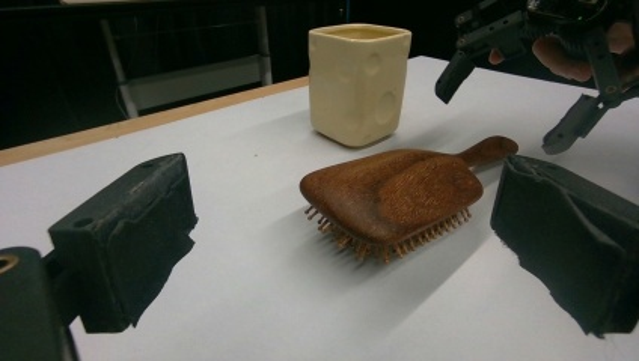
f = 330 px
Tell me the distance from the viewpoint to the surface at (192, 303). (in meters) The camera is 0.191 meters from the surface at (192, 303).
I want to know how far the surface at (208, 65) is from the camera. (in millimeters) It's 1715 millimeters away.
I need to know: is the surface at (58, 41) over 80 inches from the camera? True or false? False.
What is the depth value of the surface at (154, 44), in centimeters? Roughly 162.8 centimeters from the viewpoint.
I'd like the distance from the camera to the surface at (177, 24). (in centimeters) It's about 164.2 centimeters away.
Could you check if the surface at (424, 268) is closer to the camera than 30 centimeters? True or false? True.
